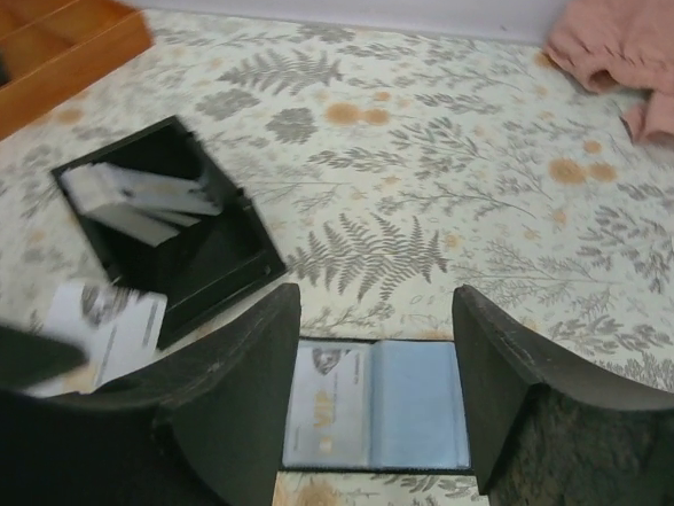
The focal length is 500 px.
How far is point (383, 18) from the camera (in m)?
0.702
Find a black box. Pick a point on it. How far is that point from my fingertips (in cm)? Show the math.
Where the fingertips would meet: pixel (375, 297), depth ~ 14.9 cm
Black box: pixel (186, 275), depth ~ 44.7 cm
Forward = object depth - fingertip depth = 44.7 - 14.9 = 29.8 cm
Right of the fingertips ~ -17.3 cm
Down from the fingertips ~ 1.8 cm
Total distance = sqrt(forward**2 + right**2 + down**2) = sqrt(29.8**2 + (-17.3)**2 + 1.8**2) = 34.5 cm
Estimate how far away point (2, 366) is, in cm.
22.4
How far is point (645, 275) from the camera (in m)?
0.461
